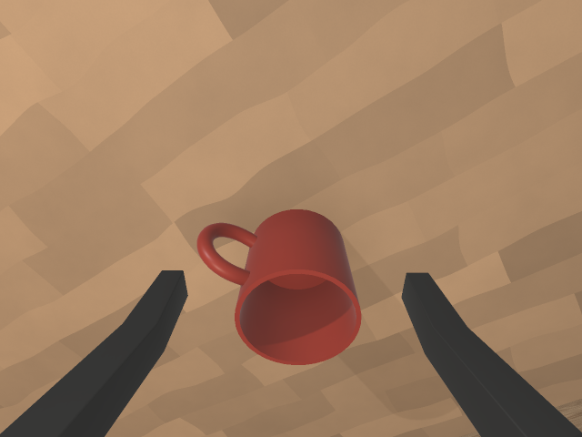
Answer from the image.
[request] tcp to the mug along the approach axis, how far
Answer in cm. Round it.
[reply] Around 12 cm
[request] Compute the distance along the gripper's forward axis from the finger tips to the surface at (544,193). Answer in cm. Round it.
[reply] Around 14 cm
[request] What left/right and up/down correction puts the mug dead ahead of the jaws, in cm? Round it.
[reply] Left by 0 cm; down by 12 cm
[request] how far from the surface at (516,350) are the gripper tips right now
Answer in cm. Round it.
[reply] Around 32 cm
[request] What left/right and up/down correction puts the surface at (363,396) dead ahead of the jaws, in cm? Round it.
[reply] Right by 7 cm; down by 26 cm
[request] what's the side-to-side gap from the fingers to the surface at (544,193)
Answer in cm. Round it.
[reply] Right by 18 cm
[request] How far forward of the tool tip is the surface at (363,396), along the tool axis, in cm? Round it.
[reply] Around 14 cm
